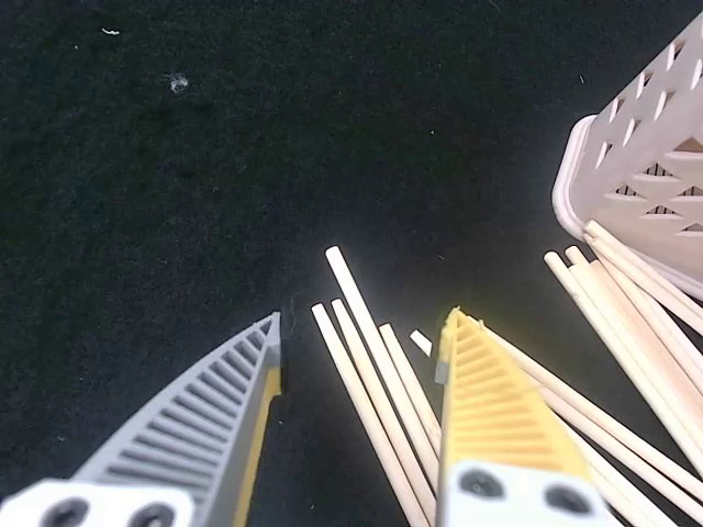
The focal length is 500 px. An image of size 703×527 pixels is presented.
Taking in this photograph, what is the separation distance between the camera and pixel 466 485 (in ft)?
0.259

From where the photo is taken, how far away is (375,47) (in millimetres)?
237

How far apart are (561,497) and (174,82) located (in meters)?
0.201

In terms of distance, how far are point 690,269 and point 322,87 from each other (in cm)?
17.2

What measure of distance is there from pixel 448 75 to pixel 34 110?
0.179 meters

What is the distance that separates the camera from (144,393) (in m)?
0.166

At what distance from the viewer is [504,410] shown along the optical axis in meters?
0.099

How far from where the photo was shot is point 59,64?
20.3 cm

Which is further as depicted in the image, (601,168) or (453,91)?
(453,91)

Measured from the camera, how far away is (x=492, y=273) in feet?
0.674

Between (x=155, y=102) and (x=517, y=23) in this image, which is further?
(x=517, y=23)

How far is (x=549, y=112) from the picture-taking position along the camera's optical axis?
0.796 feet

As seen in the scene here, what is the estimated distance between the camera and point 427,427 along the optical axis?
0.581 ft

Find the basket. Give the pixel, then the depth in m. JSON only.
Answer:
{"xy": [648, 154], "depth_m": 0.175}

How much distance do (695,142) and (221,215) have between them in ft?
0.539

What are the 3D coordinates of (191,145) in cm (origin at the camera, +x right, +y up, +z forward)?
(-5.9, 4.5, 20.1)

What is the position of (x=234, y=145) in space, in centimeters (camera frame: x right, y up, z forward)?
(-4.3, 4.6, 20.5)

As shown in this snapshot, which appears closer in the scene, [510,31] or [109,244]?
[109,244]
